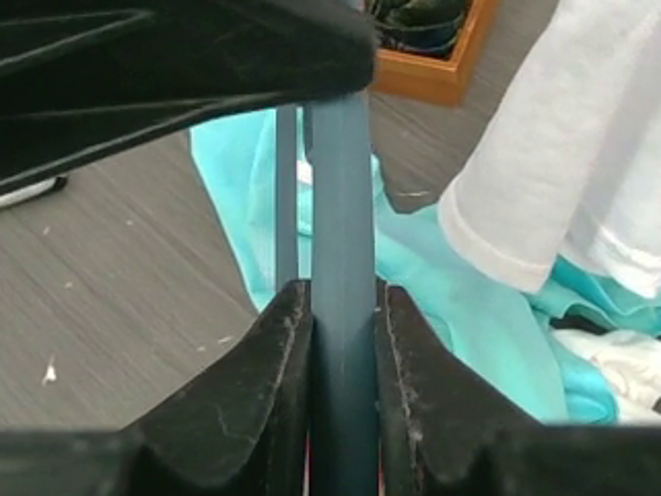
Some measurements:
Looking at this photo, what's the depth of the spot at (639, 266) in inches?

approx. 12.4 in

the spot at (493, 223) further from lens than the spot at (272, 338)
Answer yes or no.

yes

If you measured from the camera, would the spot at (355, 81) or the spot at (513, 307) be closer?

the spot at (355, 81)

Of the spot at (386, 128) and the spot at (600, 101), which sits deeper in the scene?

the spot at (386, 128)

